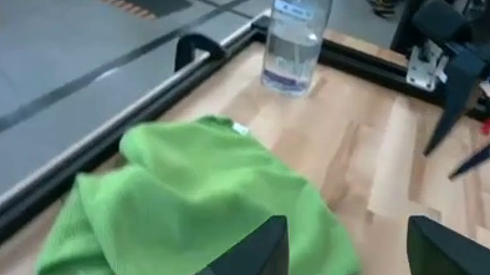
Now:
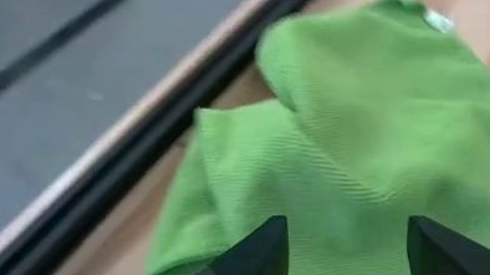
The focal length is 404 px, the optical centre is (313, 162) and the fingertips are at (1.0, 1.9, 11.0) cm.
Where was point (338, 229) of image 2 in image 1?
[172, 232]
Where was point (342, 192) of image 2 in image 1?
[174, 206]
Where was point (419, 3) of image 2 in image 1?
[229, 119]
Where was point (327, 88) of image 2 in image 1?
[166, 158]
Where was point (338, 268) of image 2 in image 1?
[173, 258]
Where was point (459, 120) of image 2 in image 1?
[249, 175]
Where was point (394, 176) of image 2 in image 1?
[209, 203]
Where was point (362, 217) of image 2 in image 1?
[187, 222]
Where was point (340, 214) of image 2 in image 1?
[173, 222]
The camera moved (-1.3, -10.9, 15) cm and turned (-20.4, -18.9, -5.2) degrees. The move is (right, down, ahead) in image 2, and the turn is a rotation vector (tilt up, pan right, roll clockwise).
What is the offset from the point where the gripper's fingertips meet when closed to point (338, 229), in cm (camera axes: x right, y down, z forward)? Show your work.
In image 1: (172, 232)
Lens distortion: small
Corrected for the turn = (172, 232) rotated by (20.4, 18.9, 5.2) degrees = (312, 79)
Shift in y = 79 - 229 = -150 px
Pixels from centre = 79 - 162 = -83 px
Depth = (focal length × move down - pixels from centre × move ahead) / shift = (404 × (-10.9) - (-83) × 15) / (-150) = (-4403.6 - (-1245)) / (-150) = -3158.6 / (-150) = 21.1 cm
Right of the camera = (x - centre x) × depth / focal length = (338 - 313) × 21.1 / 404 = 1.3 cm
Down from the camera = (y - centre y) × depth / focal length = (229 - 162) × 21.1 / 404 = 3.5 cm
From the fingertips = (right, down, depth) - fingertips = (1.3, 3.5, 21.1) - (1.0, 1.9, 11.0) = (0.3, 1.6, 10.1) cm
Is that point where the fingertips would close? no
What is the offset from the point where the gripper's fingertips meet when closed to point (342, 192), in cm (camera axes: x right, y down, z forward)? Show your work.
In image 1: (174, 206)
Lens distortion: small
Corrected for the turn = (174, 206) rotated by (20.4, 18.9, 5.2) degrees = (315, 54)
Shift in y = 54 - 192 = -138 px
Pixels from centre = 54 - 162 = -108 px
Depth = (focal length × move down - pixels from centre × move ahead) / shift = (404 × (-10.9) - (-108) × 15) / (-138) = (-4403.6 - (-1620)) / (-138) = -2783.6 / (-138) = 20.2 cm
Right of the camera = (x - centre x) × depth / focal length = (342 - 313) × 20.2 / 404 = 1.4 cm
Down from the camera = (y - centre y) × depth / focal length = (192 - 162) × 20.2 / 404 = 1.5 cm
From the fingertips = (right, down, depth) - fingertips = (1.4, 1.5, 20.2) - (1.0, 1.9, 11.0) = (0.4, -0.4, 9.2) cm
Is that point where the fingertips would close? no
